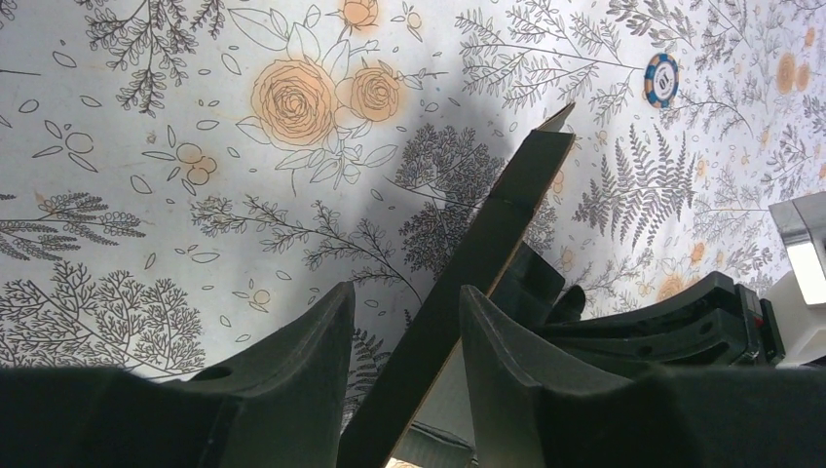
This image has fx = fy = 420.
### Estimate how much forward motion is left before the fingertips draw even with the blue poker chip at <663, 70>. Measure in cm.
22.3 cm

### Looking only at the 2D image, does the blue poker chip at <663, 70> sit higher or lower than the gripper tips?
higher

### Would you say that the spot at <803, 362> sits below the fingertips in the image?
yes

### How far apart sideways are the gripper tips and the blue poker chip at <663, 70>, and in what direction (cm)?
19.4 cm to the right

